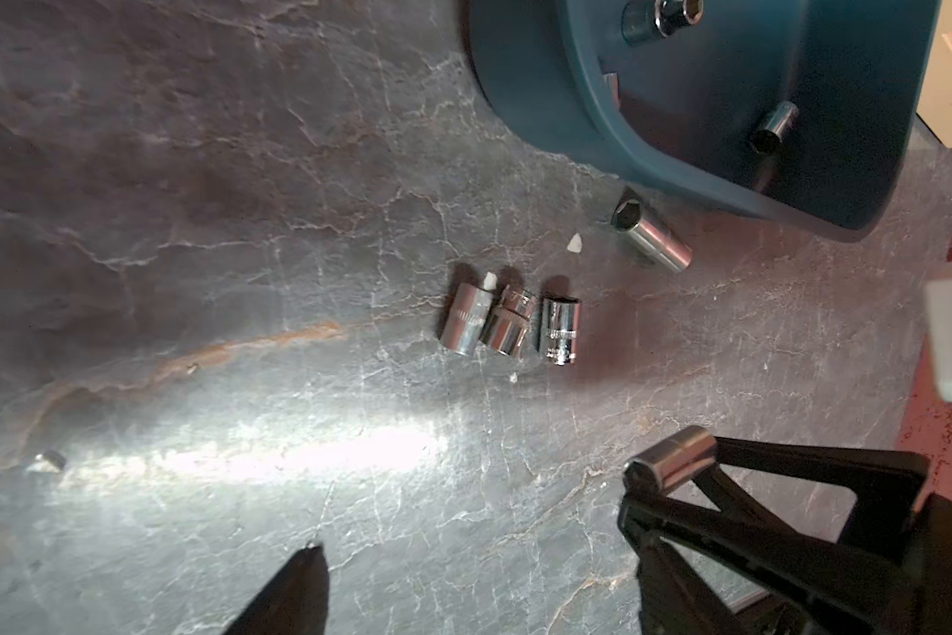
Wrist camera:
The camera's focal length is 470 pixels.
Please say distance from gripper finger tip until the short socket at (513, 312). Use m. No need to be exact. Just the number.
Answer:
0.10
